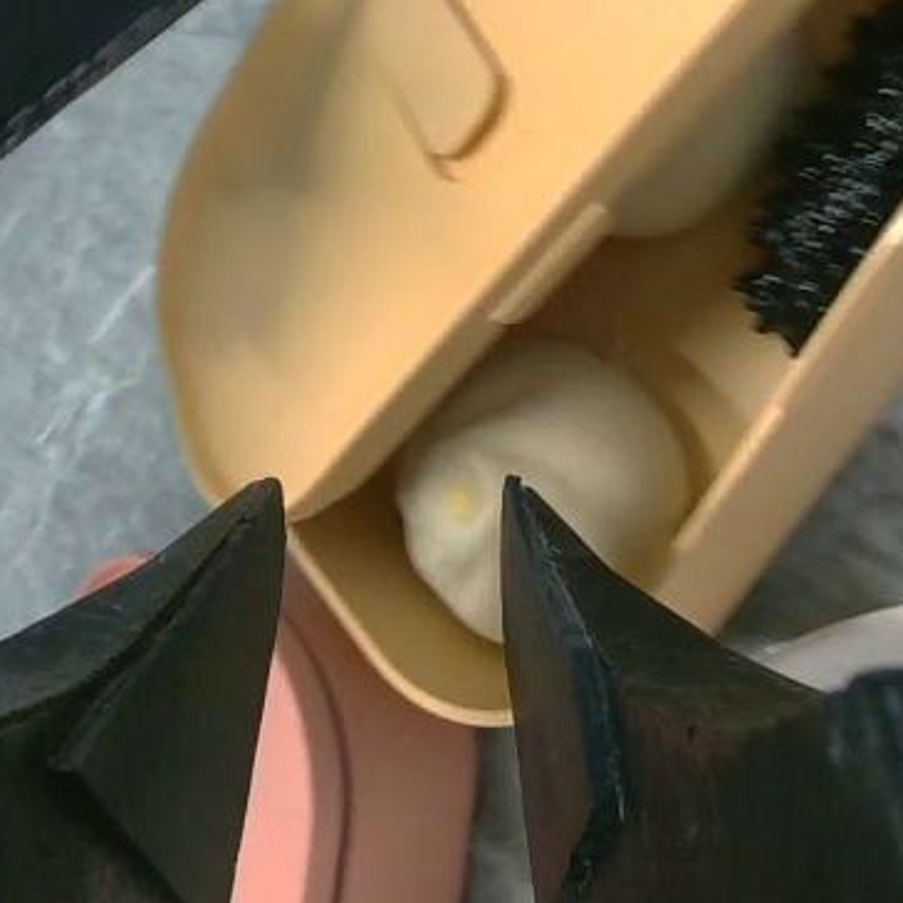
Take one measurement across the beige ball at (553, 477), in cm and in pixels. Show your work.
True size ≈ 5.5 cm
Opposite edges: (437, 594), (645, 386)
Apparent size = √((645 − 437)² + (594 − 386)²) = 294 px
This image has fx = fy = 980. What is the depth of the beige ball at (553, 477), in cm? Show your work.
Distance from the camera = focal length × true size / apparent size = 980 × 5.5 / 294 = 18.3 cm
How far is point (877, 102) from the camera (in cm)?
14.2
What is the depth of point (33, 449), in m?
0.381
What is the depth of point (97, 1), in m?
0.167
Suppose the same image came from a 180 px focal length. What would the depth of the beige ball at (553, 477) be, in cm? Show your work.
Distance from the camera = focal length × true size / apparent size = 180 × 5.5 / 294 = 3.4 cm
